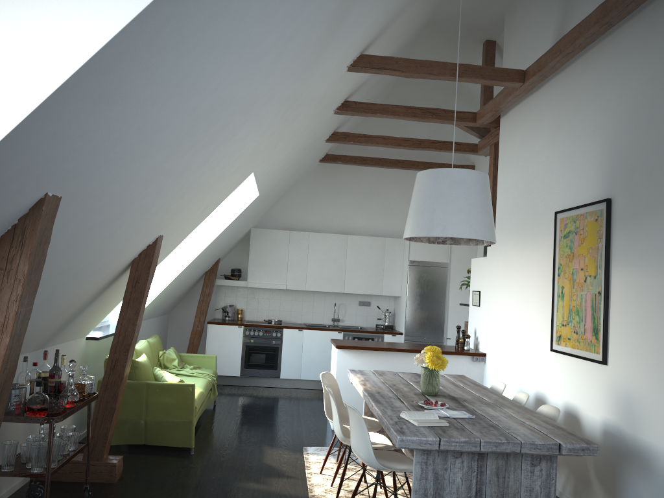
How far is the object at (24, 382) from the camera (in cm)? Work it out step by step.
Opposite edges: (25, 356), (22, 415)
True size ~ 34.9 cm
Size in the image = sqrt((25 - 22)**2 + (415 - 356)**2) = 59 px
Focal length ~ 580 px
Depth = focal length * true size / size in the image = 580 * 34.9 / 59 = 343.1 cm
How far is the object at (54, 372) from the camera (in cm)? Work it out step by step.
Opposite edges: (57, 349), (53, 394)
True size ~ 29.1 cm
Size in the image = sqrt((57 - 53)**2 + (394 - 349)**2) = 45 px
Depth = focal length * true size / size in the image = 580 * 29.1 / 45 = 375.1 cm
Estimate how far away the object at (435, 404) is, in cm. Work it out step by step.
Opposite edges: (420, 403), (447, 405)
True size ~ 18.7 cm
Size in the image = sqrt((447 - 420)**2 + (405 - 403)**2) = 27 px
Depth = focal length * true size / size in the image = 580 * 18.7 / 27 = 401.7 cm
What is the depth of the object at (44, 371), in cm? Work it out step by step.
Opposite edges: (45, 350), (43, 392)
True size ~ 27.6 cm
Size in the image = sqrt((45 - 43)**2 + (392 - 350)**2) = 42 px
Depth = focal length * true size / size in the image = 580 * 27.6 / 42 = 381.1 cm
